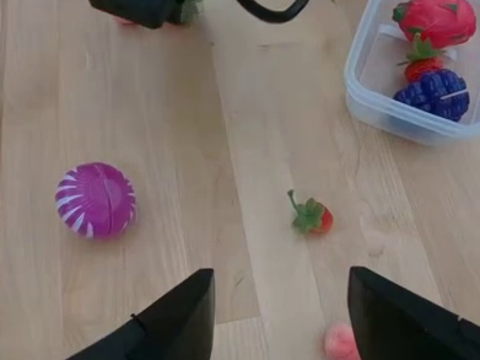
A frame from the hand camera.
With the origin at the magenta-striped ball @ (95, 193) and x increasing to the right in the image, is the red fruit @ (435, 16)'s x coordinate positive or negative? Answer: positive
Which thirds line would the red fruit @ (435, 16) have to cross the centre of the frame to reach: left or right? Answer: left
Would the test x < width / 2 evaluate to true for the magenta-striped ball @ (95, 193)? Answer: yes
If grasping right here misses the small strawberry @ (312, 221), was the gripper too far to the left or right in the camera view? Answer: left
